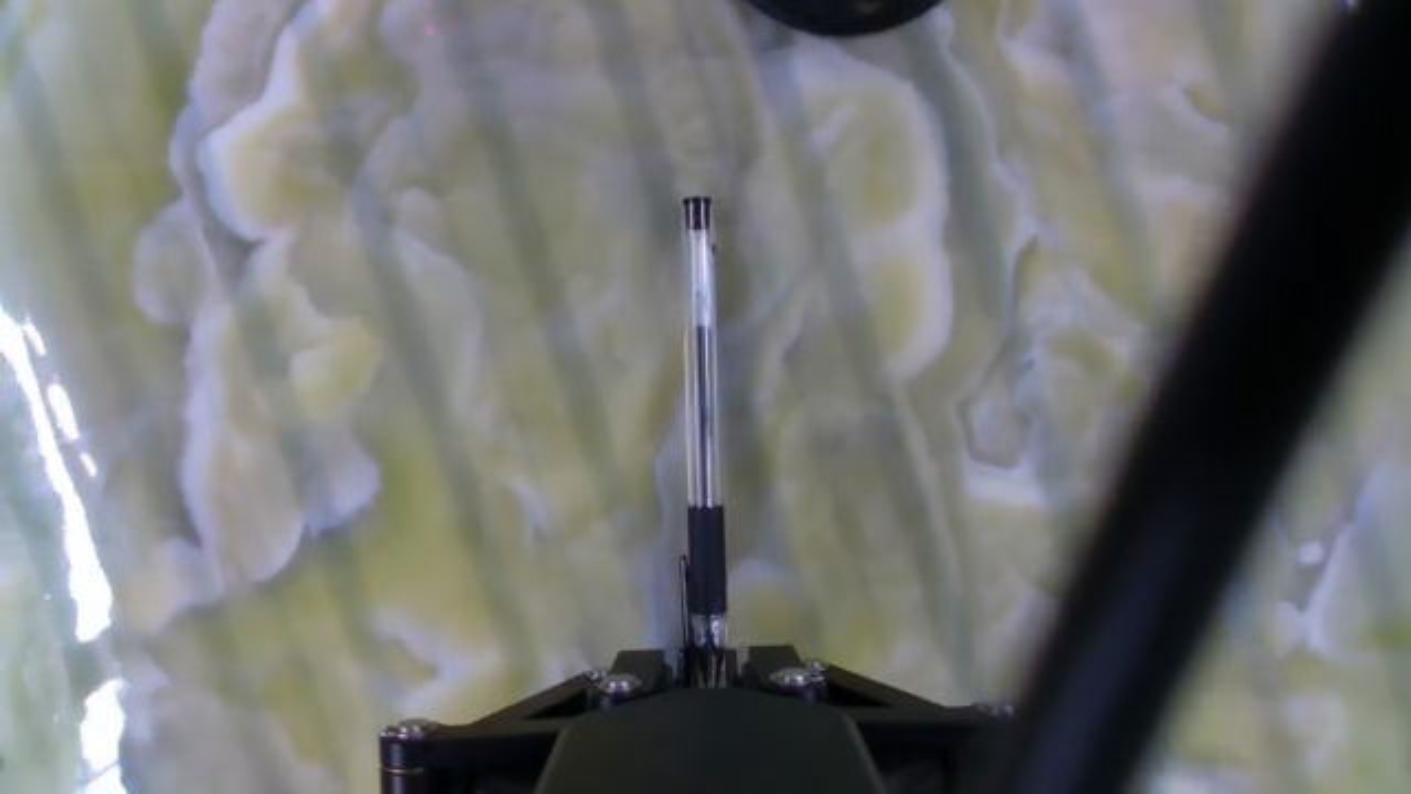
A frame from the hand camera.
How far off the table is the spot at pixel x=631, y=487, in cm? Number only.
0.0

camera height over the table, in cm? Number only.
28.0

